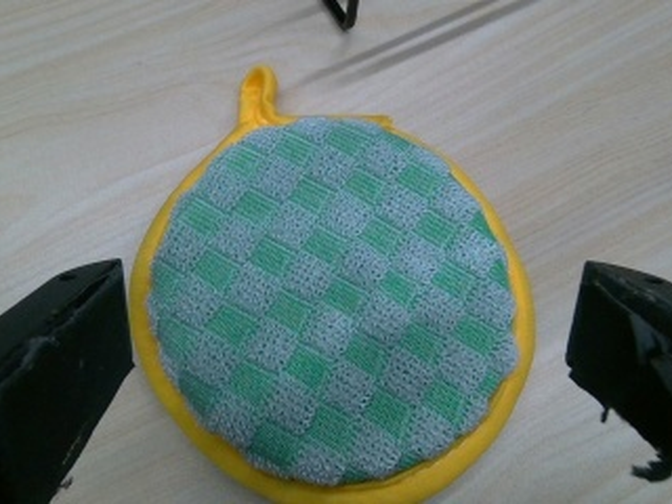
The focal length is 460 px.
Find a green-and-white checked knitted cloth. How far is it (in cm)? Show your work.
Location: (332, 299)
Edge pixels: (228, 147), (434, 457)
Span in pixels = sqrt((434 - 228)**2 + (457 - 147)**2) = 372 px
Real span ~ 10.9 cm
Depth = focal length * real span / span in pixels = 460 * 10.9 / 372 = 13.5 cm
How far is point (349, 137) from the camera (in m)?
0.146
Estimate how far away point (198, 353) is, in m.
0.128
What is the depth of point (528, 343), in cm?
13.9
